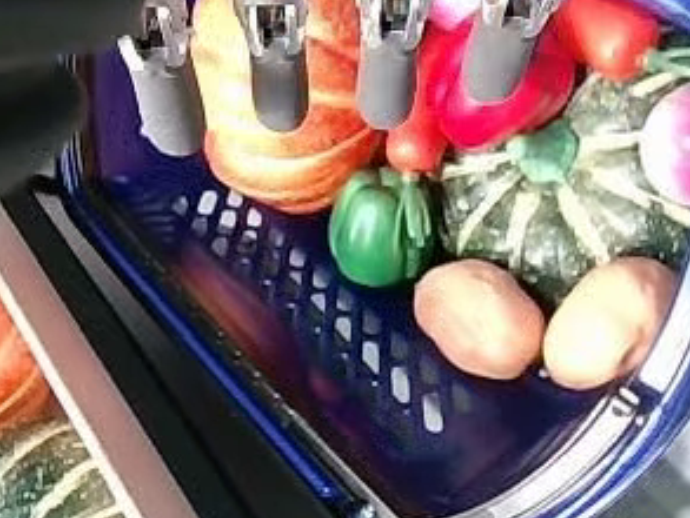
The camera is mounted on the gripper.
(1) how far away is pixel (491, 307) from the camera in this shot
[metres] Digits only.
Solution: 0.465
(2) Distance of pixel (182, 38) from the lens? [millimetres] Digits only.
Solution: 154
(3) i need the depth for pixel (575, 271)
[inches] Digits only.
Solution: 18.6
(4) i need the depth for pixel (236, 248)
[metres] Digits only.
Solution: 0.548
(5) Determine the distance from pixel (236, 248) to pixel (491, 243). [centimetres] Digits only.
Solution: 18.3
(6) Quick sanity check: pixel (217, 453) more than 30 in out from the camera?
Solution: no
